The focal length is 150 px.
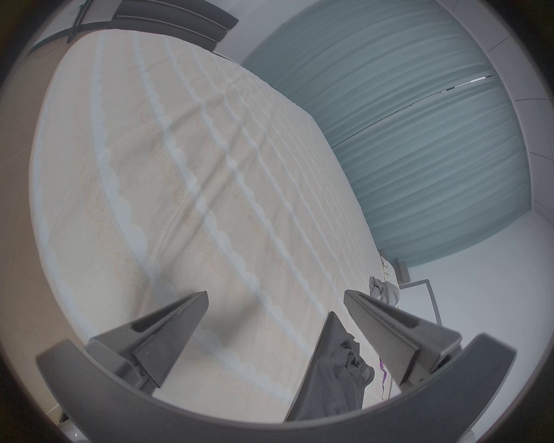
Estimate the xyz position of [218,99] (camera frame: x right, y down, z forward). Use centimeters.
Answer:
(-11.0, -23.4, 22.6)

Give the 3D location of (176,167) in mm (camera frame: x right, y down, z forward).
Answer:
(-106, -58, 137)

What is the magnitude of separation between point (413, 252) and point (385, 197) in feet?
2.650

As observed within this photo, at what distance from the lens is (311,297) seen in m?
0.237

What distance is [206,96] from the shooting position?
20.2 cm

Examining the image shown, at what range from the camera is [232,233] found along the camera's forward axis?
6.63 inches

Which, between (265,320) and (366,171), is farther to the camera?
(366,171)

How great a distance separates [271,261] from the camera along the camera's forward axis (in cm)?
19.9

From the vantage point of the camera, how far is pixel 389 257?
1.587m

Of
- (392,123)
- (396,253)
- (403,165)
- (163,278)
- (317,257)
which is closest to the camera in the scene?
(163,278)

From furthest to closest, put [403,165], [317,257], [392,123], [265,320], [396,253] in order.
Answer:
[396,253] → [403,165] → [392,123] → [317,257] → [265,320]

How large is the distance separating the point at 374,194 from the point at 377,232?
46.1 cm

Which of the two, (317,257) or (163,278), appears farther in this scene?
(317,257)

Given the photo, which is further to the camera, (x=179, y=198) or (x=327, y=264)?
(x=327, y=264)

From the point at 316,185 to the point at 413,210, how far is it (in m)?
1.525

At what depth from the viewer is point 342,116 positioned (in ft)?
3.995

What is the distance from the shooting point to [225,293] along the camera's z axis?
0.442 ft

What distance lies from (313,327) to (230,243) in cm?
19.6

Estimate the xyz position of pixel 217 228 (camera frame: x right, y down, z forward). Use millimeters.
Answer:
(-63, 7, 155)

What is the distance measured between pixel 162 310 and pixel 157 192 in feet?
0.350

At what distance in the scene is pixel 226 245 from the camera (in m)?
0.157

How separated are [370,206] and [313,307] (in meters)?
1.577

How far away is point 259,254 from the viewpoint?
0.187m
